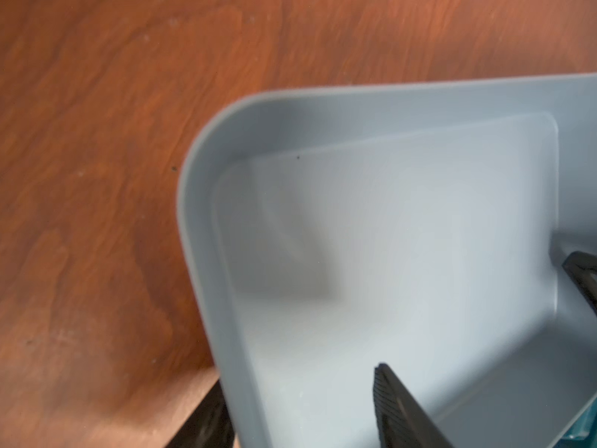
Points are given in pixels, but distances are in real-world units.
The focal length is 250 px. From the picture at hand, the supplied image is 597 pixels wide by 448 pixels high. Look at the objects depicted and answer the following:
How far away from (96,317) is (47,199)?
3.8 centimetres

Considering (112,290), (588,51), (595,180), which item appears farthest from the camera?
(588,51)

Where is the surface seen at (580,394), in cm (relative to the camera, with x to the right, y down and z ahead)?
(18.4, 10.3, 15.1)

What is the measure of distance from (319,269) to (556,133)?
0.704ft

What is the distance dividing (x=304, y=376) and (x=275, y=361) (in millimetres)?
18

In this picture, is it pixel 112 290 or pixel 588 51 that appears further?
pixel 588 51

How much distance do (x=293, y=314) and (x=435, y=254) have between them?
0.296 ft

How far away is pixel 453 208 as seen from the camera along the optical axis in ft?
0.474

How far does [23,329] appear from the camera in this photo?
82mm

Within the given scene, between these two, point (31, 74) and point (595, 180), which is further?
point (595, 180)

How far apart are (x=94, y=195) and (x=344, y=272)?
0.101m

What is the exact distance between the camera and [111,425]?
9.2 cm

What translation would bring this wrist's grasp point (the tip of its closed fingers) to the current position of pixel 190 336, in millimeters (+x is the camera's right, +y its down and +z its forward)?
(-47, -11, 5)

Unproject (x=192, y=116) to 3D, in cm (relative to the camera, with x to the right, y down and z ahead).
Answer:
(-3.8, -3.6, 9.4)

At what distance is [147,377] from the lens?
0.313ft

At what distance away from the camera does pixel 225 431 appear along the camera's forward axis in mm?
73

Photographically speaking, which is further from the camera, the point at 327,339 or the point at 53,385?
the point at 327,339

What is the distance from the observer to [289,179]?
0.108 metres

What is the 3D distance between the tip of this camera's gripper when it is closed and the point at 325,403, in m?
0.045

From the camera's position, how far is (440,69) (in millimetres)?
134

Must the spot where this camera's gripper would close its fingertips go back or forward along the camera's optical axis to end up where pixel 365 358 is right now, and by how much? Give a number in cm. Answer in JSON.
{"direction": "forward", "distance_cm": 3.6}

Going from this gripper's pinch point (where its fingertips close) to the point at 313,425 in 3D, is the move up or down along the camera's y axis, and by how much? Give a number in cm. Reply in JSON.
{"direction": "down", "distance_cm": 4.2}

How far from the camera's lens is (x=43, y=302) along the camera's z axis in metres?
0.083

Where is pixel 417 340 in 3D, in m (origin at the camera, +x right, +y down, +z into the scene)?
(0.070, 0.064, 0.143)

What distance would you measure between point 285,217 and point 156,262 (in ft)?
0.166

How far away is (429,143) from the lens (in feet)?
0.442

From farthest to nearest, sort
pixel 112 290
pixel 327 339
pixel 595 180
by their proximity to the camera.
1. pixel 595 180
2. pixel 327 339
3. pixel 112 290
